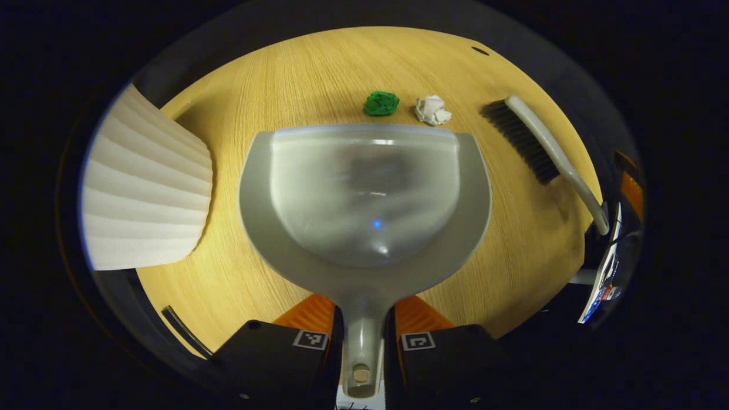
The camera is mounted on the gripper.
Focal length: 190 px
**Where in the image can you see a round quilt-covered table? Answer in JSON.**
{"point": null}

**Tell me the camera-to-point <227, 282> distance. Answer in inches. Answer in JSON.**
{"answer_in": 5.9}

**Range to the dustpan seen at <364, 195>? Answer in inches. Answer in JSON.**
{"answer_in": 6.2}

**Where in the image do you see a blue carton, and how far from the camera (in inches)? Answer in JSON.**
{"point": null, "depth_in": null}

